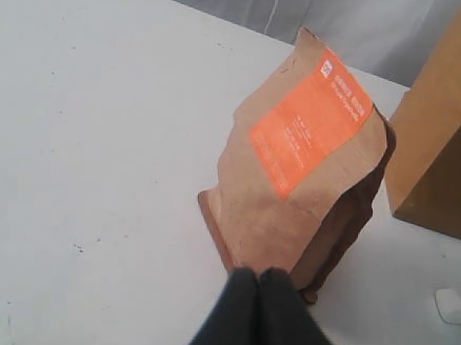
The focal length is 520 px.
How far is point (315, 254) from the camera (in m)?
0.35
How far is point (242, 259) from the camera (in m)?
0.39
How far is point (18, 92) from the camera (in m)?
0.47
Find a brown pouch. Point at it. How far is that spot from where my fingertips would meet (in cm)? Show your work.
Where the fingertips would meet: at (259, 305), depth ≈ 12.0 cm
Brown pouch: at (305, 157), depth ≈ 33.4 cm
Ahead = object depth − fingertip depth = 33.4 − 12.0 = 21.4 cm
Right of the fingertips ≈ 3.3 cm
Down from the fingertips ≈ -3.9 cm
Straight-line distance = √(ahead² + right² + down²) = √(21.4² + 3.3² + (-3.9)²) = 22.0 cm
